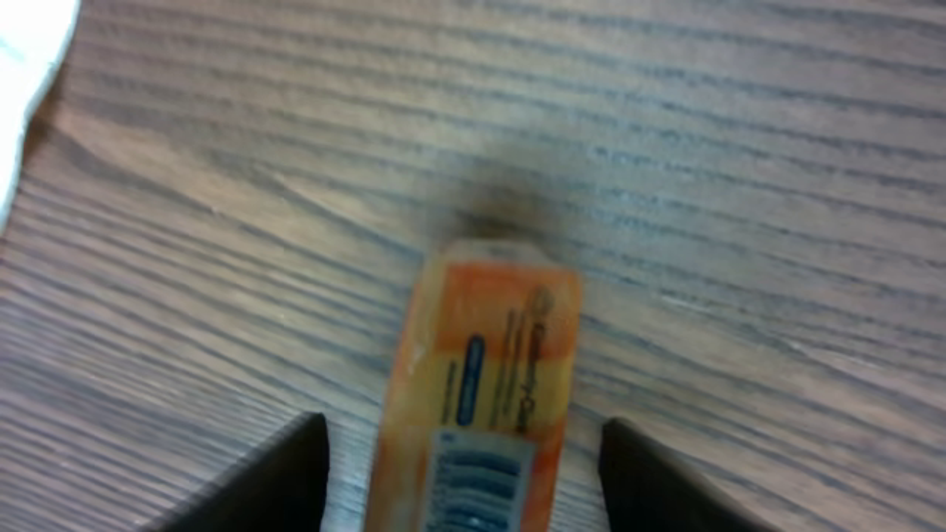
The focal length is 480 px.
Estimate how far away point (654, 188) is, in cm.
11.7
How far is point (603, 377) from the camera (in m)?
0.12
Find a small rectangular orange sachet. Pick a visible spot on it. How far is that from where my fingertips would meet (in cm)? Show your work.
Where the fingertips would meet: pixel (467, 440), depth ≈ 9.5 cm
Small rectangular orange sachet: pixel (470, 436), depth ≈ 7.0 cm
Ahead = object depth - fingertip depth = 7.0 - 9.5 = -2.5 cm
Right of the fingertips ≈ 0.0 cm
Down from the fingertips ≈ -0.9 cm
Straight-line distance = sqrt(ahead^2 + right^2 + down^2) = sqrt((-2.5)^2 + 0.0^2 + (-0.9)^2) = 2.7 cm
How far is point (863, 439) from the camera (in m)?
0.12
